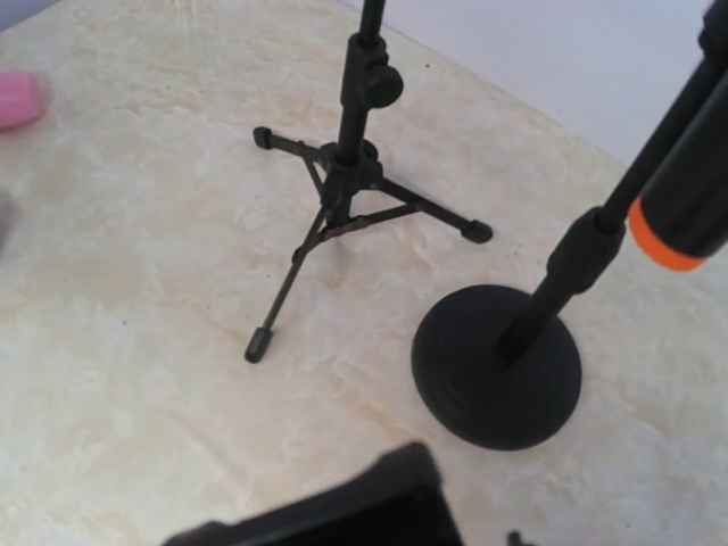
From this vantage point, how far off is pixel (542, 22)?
approx. 0.453 m
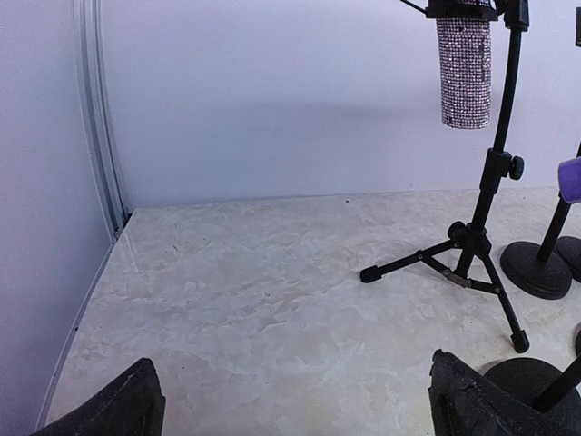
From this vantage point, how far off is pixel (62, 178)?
approx. 0.322 m
